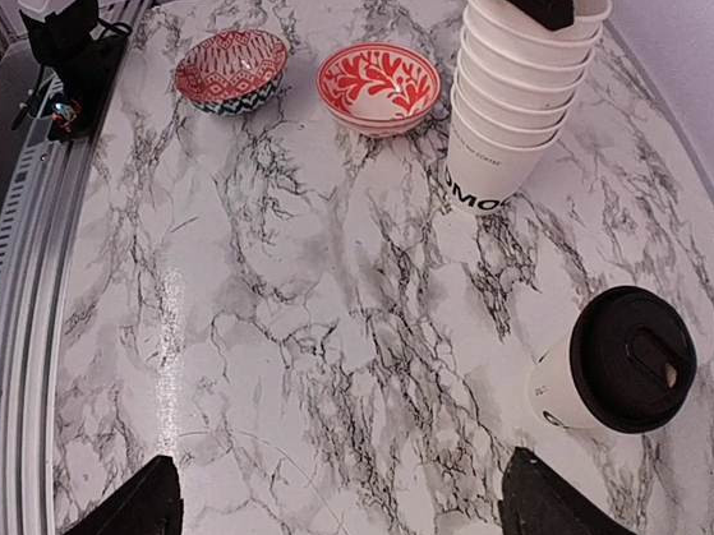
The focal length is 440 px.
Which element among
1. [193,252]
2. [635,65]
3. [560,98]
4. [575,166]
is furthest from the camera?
[635,65]

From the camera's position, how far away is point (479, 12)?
214 millimetres

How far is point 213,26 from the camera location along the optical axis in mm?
513

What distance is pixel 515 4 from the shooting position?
0.18 meters

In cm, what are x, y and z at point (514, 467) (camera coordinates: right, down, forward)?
(3.7, 4.7, 9.2)

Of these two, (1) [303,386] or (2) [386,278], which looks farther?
(2) [386,278]

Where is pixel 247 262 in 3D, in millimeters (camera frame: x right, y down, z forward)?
(-93, -4, 364)

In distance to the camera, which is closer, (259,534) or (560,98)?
(560,98)

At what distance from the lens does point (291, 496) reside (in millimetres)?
287

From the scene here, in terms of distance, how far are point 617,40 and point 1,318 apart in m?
0.88

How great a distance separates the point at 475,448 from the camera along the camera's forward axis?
0.990 feet

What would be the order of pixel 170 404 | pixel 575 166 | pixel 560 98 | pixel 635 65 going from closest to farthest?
1. pixel 560 98
2. pixel 170 404
3. pixel 575 166
4. pixel 635 65

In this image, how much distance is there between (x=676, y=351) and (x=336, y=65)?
0.37m

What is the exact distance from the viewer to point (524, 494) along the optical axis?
8.3 centimetres

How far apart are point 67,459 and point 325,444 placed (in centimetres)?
21.9

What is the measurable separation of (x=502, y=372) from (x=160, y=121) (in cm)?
42.5

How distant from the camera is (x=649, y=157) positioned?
424mm

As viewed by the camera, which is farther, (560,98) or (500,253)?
(500,253)

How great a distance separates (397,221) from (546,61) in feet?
0.65

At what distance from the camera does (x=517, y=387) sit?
1.055ft

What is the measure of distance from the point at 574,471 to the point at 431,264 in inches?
8.20

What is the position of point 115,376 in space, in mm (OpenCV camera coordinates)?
(-199, 91, 319)

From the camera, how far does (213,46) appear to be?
0.42m
